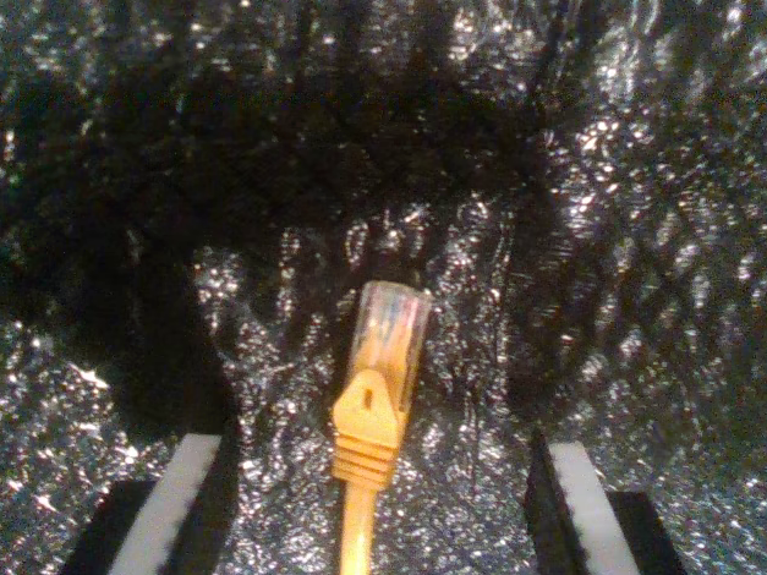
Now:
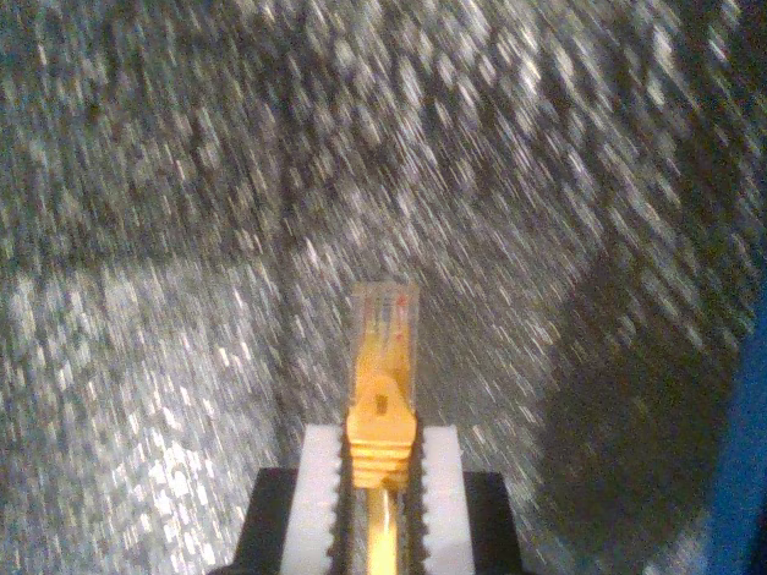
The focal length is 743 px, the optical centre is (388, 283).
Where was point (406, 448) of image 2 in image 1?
moved
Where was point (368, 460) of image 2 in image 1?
moved
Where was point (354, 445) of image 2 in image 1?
moved
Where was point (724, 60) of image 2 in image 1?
out of view
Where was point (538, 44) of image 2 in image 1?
out of view
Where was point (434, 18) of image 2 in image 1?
out of view
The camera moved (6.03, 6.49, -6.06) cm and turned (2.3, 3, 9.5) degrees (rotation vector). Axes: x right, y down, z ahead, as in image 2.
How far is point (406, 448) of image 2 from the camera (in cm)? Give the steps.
In image 1: it moved, so can't triangulate
Estimated depth ≈ 12.3 cm
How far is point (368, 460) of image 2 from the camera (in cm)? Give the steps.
In image 1: it moved, so can't triangulate
Estimated depth ≈ 12.5 cm
